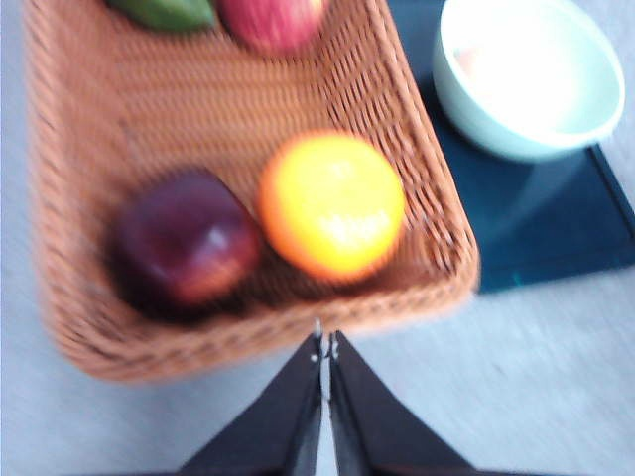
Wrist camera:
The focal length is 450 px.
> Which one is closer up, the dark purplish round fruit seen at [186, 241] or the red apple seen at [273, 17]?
From the camera's viewpoint, the closer of the dark purplish round fruit seen at [186, 241] and the red apple seen at [273, 17] is the dark purplish round fruit.
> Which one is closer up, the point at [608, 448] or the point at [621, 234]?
From the camera's viewpoint, the closer of the point at [608, 448] and the point at [621, 234] is the point at [608, 448].
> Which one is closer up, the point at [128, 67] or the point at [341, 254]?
From the camera's viewpoint, the closer of the point at [128, 67] and the point at [341, 254] is the point at [341, 254].
